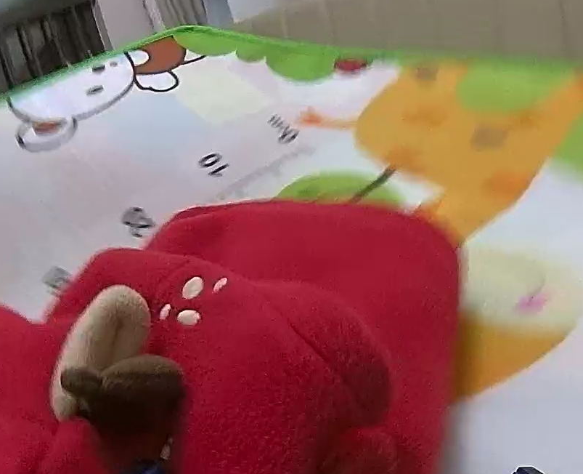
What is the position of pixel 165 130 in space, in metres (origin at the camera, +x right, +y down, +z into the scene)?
(-0.142, -0.124, 0.602)

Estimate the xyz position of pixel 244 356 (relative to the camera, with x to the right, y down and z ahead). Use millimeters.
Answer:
(-13, 32, 146)

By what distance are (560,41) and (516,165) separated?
0.807m

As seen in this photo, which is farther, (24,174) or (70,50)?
(70,50)

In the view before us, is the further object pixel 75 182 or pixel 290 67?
pixel 290 67

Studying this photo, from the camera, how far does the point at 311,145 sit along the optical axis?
0.615 meters

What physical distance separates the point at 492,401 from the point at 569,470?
0.059m

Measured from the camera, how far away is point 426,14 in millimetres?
1357

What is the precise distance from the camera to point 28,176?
549 millimetres

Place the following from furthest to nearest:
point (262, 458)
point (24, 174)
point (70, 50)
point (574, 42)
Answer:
point (70, 50) > point (574, 42) > point (24, 174) > point (262, 458)

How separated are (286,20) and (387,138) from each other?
4.182 feet

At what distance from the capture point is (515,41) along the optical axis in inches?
47.23

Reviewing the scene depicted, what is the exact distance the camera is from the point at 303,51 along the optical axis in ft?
2.379

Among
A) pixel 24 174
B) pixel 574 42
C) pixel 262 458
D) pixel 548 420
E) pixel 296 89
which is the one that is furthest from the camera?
pixel 574 42

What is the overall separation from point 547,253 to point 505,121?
0.271 metres

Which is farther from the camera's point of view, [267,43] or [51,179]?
[267,43]

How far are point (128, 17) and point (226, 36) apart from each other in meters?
2.102

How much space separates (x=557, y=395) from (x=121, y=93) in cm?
57.3

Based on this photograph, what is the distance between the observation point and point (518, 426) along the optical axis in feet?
0.712

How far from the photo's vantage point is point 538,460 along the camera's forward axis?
0.195 metres

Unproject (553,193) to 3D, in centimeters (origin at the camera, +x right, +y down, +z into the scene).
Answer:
(25.2, -5.1, 48.6)

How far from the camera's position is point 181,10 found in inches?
102.33

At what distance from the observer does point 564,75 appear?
24.31 inches
